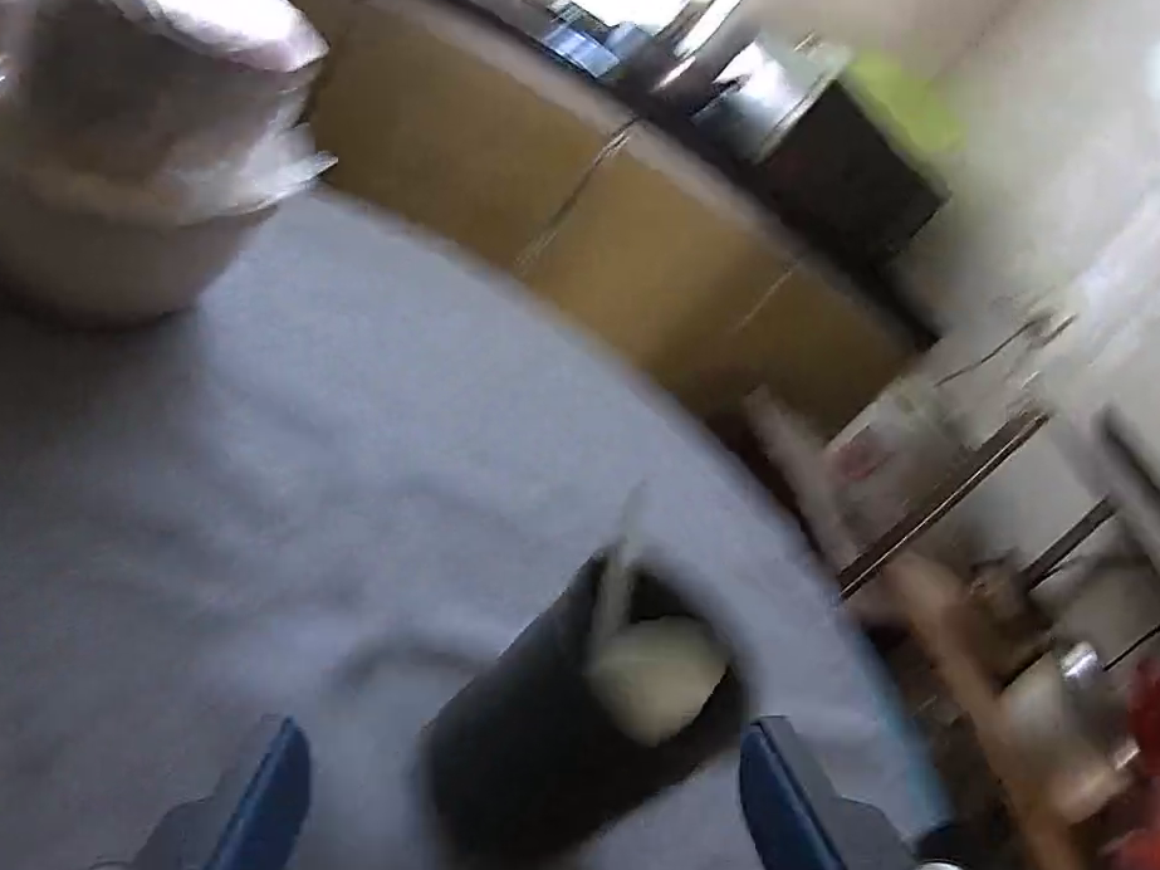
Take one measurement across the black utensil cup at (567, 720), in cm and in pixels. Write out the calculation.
Real size ≈ 6.7 cm
Edges: (502, 655), (647, 800)
Apparent size = √((647 - 502)² + (800 - 655)²) = 205 px
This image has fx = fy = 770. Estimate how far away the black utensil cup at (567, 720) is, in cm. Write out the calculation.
Distance from the camera = focal length × real size / apparent size = 770 × 6.7 / 205 = 25.2 cm
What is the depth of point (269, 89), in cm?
27.1
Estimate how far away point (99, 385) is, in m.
0.297
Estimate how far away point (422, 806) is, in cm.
26.5
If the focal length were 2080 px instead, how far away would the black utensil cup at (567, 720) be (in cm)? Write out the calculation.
Distance from the camera = focal length × real size / apparent size = 2080 × 6.7 / 205 = 68.0 cm
